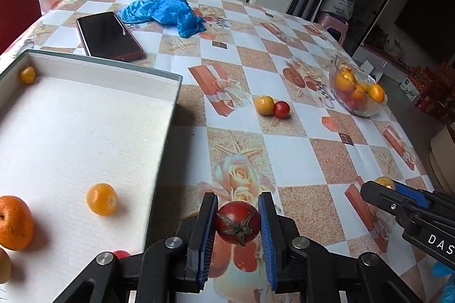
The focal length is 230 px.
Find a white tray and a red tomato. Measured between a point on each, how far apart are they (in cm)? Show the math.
White tray: pixel (51, 147), depth ≈ 15.0 cm
Red tomato: pixel (237, 221), depth ≈ 10.6 cm
Difference in the image plane ≈ 16.6 cm
Depth difference = 15.0 − 10.6 = 4.4 cm
Distance = √(difference in the image plane² + depth difference²) = √(16.6² + 4.4²) = 17.2 cm
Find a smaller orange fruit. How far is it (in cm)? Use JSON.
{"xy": [102, 199], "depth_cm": 12.8}
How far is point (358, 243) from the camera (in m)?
0.197
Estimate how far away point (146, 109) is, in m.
0.215
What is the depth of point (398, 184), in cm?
17.2
